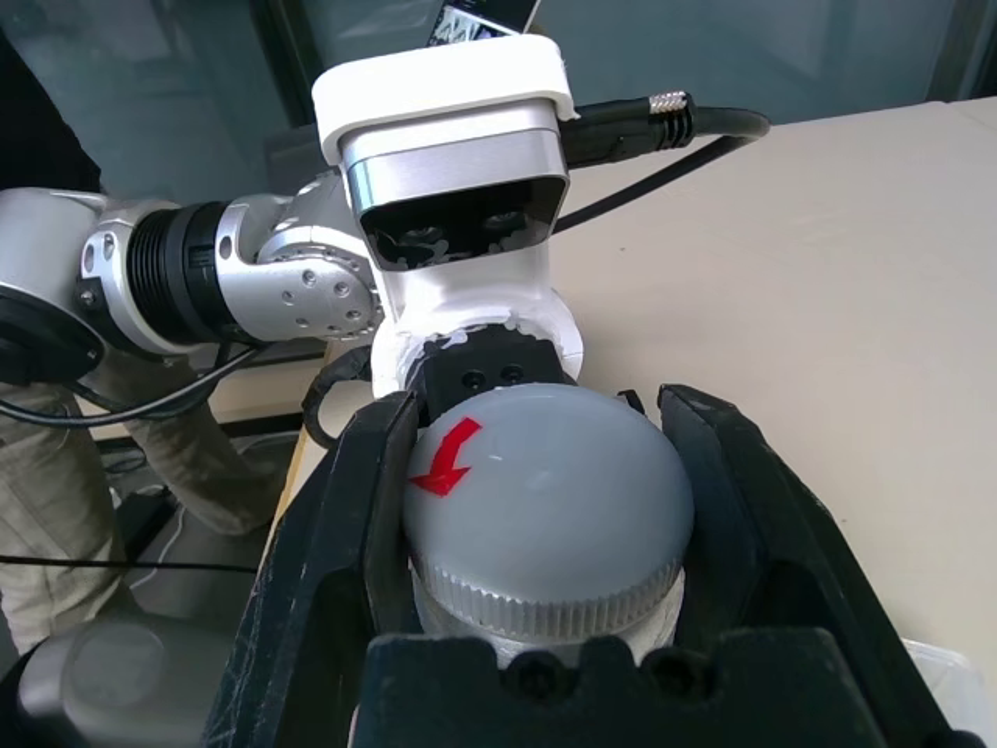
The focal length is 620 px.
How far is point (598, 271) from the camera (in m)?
0.478
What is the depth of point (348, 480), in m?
0.092
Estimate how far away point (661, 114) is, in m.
0.144
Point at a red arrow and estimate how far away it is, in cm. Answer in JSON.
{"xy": [443, 458], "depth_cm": 11.2}
